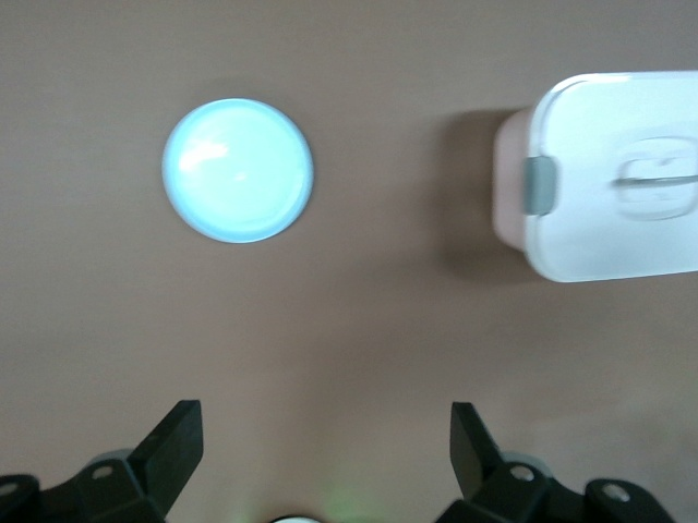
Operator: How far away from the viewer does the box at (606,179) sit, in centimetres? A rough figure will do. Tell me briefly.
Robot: From the viewpoint of this photo, the box at (606,179) is 49 centimetres away.
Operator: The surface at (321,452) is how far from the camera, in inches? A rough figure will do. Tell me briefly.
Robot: The surface at (321,452) is at a depth of 27 inches.
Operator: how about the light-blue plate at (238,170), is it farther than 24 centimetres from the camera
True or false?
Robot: true
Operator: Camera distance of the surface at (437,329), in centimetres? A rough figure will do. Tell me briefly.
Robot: The distance between the lens and the surface at (437,329) is 67 centimetres.
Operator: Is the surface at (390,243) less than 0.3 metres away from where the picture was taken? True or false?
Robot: false
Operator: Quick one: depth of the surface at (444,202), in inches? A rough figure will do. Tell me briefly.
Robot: From the lens, the surface at (444,202) is about 25 inches away.
